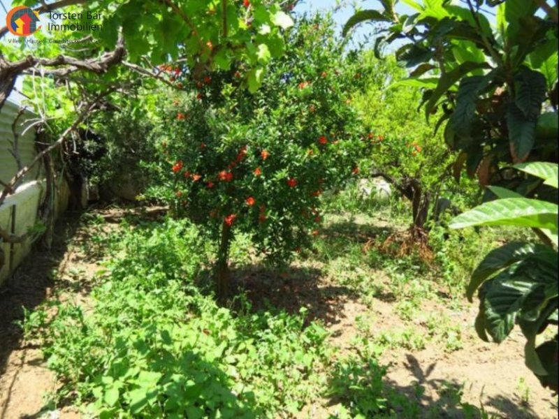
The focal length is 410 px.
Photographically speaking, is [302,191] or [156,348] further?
[302,191]

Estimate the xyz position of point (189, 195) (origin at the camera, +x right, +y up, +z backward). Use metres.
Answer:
(-1.07, 0.16, -4.80)

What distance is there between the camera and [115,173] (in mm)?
10180

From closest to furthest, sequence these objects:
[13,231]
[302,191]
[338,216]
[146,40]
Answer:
[146,40], [302,191], [13,231], [338,216]

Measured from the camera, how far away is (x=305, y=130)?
454cm

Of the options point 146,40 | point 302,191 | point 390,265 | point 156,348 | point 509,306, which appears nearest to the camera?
point 509,306

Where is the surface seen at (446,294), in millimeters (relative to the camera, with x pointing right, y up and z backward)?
(2385, -1210, -5812)

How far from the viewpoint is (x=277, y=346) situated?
3.71 meters

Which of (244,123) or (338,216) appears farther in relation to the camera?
(338,216)

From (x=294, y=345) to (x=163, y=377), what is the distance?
1390mm

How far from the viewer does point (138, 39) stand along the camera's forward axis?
220 cm

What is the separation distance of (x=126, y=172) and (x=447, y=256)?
25.5 feet

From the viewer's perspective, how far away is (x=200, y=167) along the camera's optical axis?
15.0 feet

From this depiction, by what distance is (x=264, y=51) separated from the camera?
2252 mm

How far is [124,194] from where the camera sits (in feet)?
36.2

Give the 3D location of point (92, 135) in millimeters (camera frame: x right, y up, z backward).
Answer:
(-4533, 1788, -9891)

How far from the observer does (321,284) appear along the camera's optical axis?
5.86 metres

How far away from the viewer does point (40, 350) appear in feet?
12.0

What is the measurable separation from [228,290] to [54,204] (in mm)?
3997

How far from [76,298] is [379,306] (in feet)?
12.1

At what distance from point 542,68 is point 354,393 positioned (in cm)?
268

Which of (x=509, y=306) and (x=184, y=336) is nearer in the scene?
(x=509, y=306)

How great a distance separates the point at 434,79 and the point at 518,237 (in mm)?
8438
